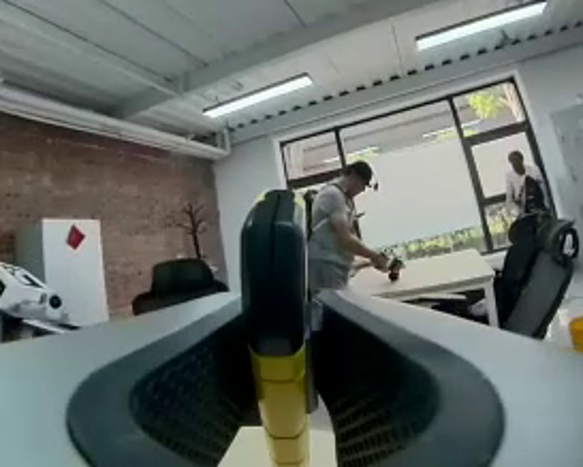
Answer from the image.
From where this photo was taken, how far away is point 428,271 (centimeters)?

226.3 centimeters.

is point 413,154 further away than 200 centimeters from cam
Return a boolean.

True

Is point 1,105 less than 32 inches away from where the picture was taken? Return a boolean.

False

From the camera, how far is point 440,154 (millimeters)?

4022 millimeters.

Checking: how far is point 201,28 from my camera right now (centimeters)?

214.1 centimeters.

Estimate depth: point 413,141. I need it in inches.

163.2 inches.

